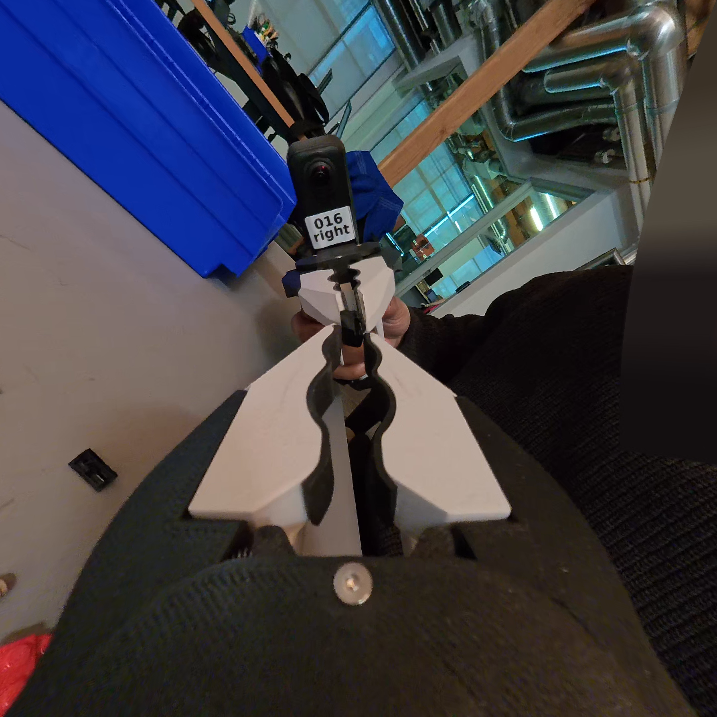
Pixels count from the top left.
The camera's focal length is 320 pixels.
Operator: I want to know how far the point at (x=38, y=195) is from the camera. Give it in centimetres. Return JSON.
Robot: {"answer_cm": 19.9}
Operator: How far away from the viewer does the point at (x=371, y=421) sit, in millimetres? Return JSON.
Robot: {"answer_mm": 484}
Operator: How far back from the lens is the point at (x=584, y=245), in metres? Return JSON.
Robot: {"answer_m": 2.750}
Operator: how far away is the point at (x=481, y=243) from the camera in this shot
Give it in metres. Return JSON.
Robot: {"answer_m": 4.941}
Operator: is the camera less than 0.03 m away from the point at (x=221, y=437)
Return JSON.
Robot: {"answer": false}
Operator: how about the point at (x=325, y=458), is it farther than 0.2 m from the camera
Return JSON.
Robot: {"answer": false}
